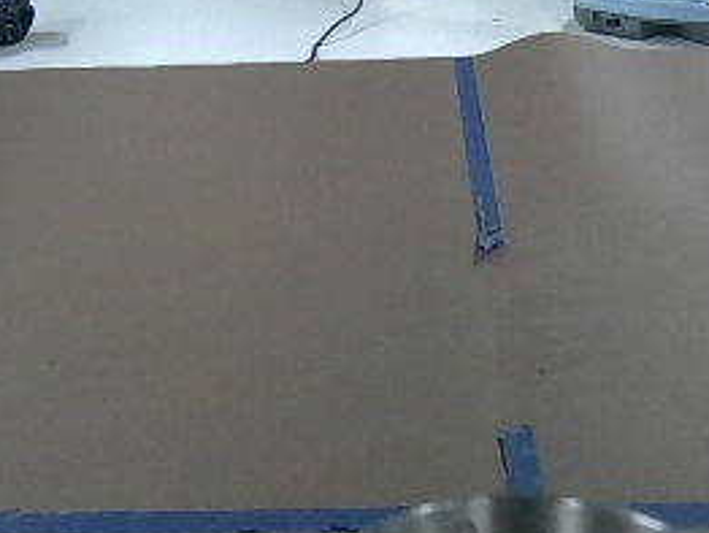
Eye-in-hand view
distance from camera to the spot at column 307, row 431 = 36.1cm
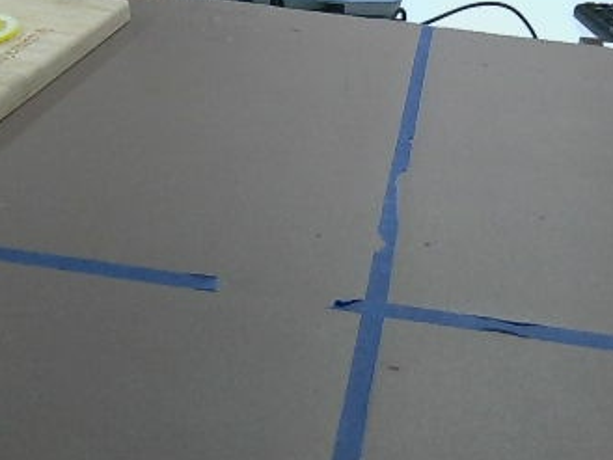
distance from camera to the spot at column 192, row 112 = 54.3cm
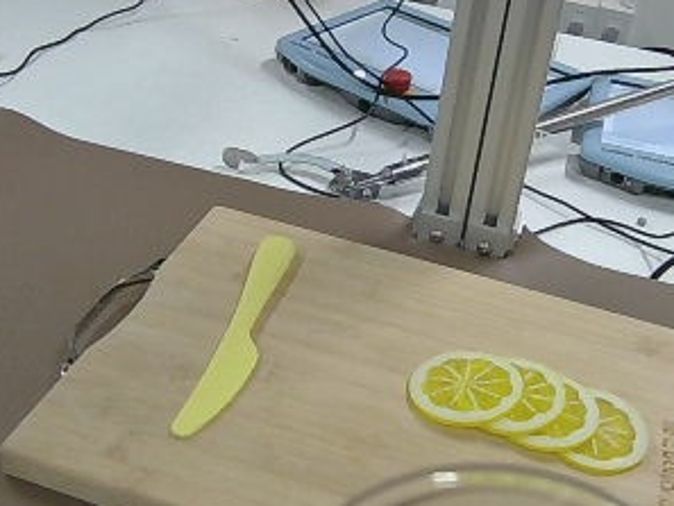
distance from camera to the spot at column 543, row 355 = 59.0cm
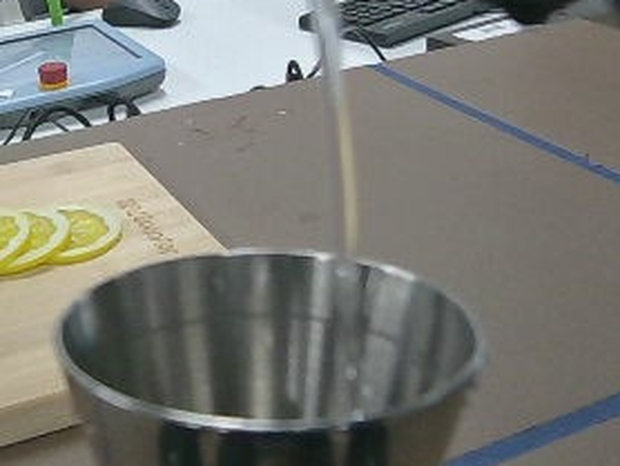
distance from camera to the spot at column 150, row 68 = 103.8cm
